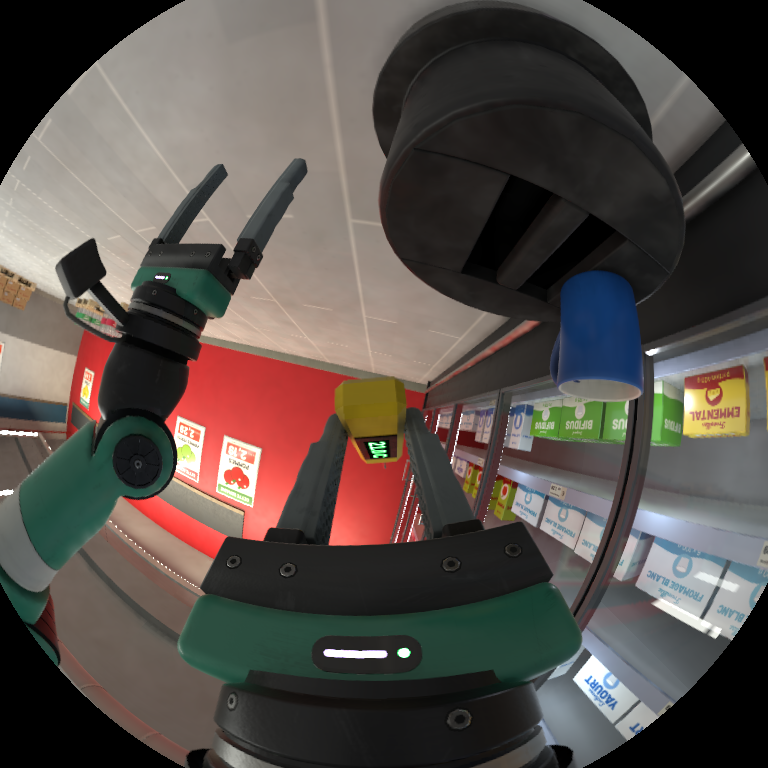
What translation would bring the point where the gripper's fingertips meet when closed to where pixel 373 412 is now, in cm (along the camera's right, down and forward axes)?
(0.1, -1.1, -4.1)

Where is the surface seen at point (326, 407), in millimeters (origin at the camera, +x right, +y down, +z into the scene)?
(-722, 295, 3211)

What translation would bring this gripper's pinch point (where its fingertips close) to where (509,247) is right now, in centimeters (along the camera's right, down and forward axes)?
(18.9, -22.5, 14.9)

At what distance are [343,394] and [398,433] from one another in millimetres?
47

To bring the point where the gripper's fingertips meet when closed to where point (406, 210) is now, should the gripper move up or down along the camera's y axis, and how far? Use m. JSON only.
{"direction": "up", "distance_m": 0.154}

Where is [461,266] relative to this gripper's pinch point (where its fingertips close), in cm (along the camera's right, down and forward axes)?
(7.8, -13.4, 5.2)

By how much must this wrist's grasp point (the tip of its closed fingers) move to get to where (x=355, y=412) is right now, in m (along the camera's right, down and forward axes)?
(-0.008, -0.011, -0.041)

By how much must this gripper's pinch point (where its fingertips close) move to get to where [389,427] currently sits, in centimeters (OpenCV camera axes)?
(0.9, -0.1, -2.5)

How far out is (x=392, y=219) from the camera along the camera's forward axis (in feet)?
0.584

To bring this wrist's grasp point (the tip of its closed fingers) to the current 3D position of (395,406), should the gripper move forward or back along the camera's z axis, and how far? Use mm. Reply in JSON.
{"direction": "back", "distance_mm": 41}

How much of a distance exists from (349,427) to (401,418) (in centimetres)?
2.8

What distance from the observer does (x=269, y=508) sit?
301.1 centimetres

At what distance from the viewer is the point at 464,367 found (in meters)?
1.510

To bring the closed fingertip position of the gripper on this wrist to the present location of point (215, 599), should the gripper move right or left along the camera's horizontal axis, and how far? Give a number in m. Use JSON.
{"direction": "left", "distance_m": 0.031}

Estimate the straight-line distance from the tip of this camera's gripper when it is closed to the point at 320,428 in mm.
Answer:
3156

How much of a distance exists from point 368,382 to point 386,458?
9.6 cm

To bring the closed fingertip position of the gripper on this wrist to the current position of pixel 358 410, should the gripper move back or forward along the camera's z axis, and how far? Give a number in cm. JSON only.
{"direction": "back", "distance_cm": 4.1}

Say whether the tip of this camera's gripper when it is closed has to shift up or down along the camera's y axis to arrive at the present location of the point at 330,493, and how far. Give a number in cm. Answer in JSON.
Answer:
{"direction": "down", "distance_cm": 2.0}

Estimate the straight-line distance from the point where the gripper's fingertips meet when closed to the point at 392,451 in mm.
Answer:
33

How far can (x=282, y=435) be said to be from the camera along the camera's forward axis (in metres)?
3.153
